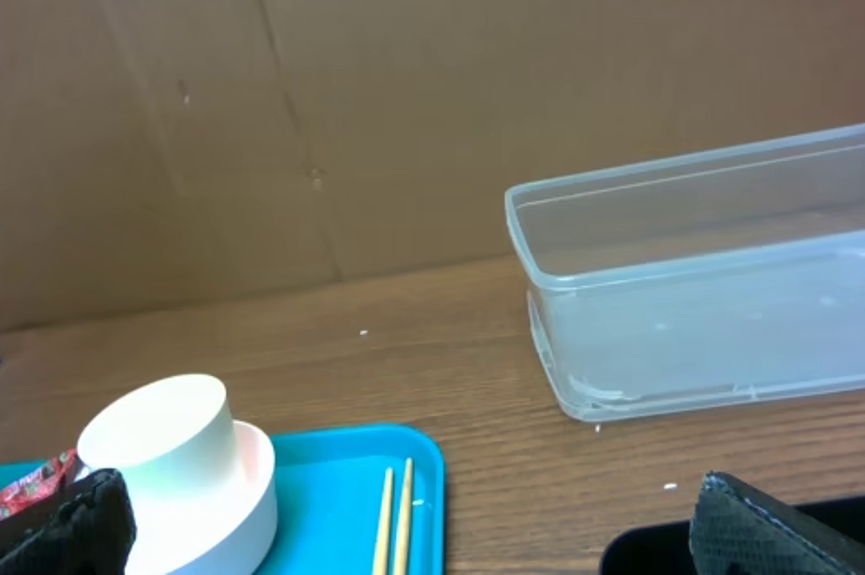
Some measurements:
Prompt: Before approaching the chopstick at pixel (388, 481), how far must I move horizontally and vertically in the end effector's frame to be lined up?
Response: Left 0.014 meters, down 0.184 meters

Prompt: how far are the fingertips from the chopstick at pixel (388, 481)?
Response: About 0.274 meters

